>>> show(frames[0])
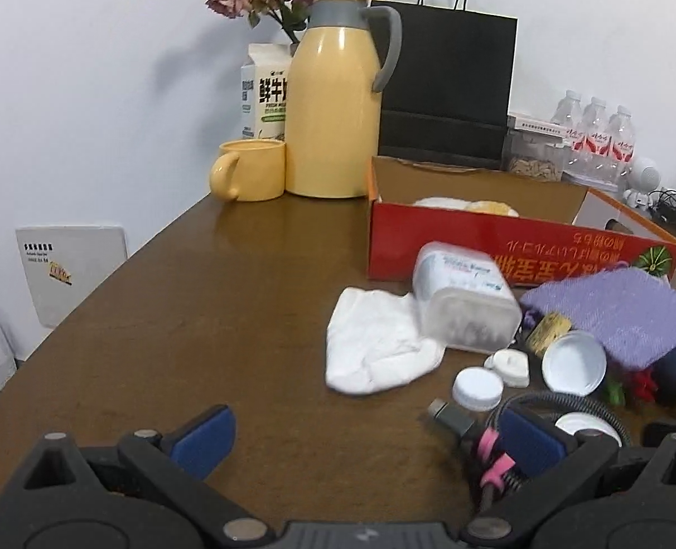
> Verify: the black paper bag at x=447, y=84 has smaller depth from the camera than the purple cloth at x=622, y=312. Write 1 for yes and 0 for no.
0
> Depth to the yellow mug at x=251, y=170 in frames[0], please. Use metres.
0.551
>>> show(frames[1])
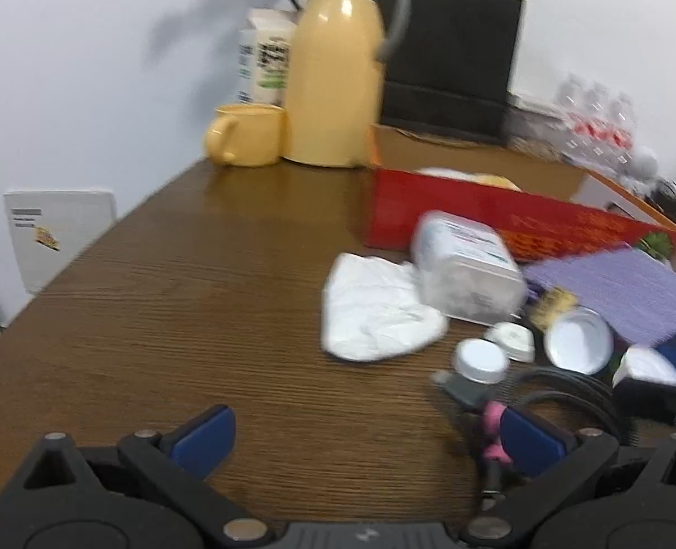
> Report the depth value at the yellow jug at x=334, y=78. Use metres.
0.511
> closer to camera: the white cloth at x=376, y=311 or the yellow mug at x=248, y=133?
white cloth
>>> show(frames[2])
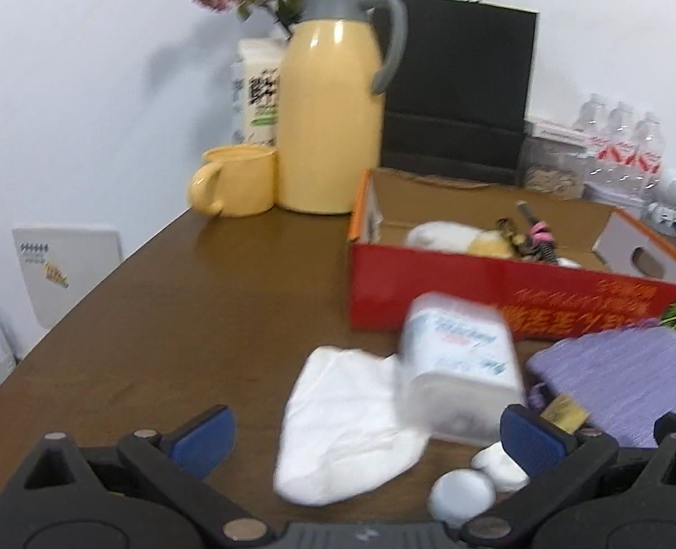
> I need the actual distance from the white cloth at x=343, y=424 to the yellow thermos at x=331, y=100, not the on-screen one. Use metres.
0.386
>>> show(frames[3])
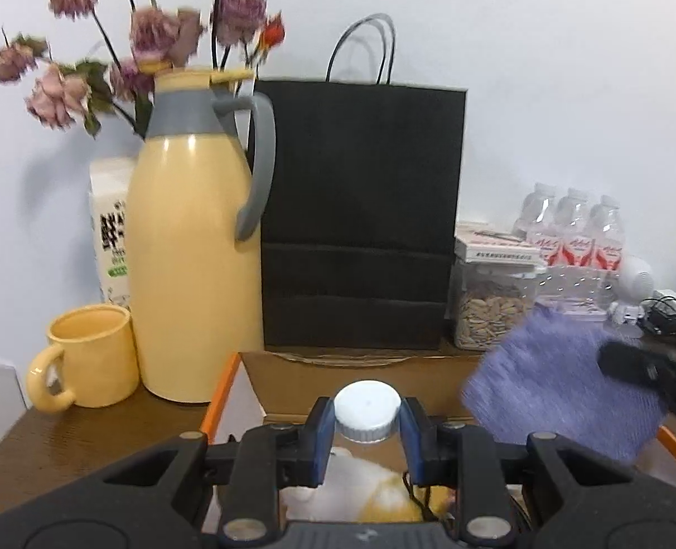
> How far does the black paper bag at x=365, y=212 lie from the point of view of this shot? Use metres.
0.486
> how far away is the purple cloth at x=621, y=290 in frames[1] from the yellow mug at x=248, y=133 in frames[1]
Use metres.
0.470
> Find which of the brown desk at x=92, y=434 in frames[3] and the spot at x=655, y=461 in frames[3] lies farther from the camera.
brown desk at x=92, y=434 in frames[3]
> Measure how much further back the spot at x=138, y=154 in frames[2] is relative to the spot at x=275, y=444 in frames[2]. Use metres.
0.591
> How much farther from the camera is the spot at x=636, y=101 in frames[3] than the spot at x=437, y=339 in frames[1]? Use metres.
0.284
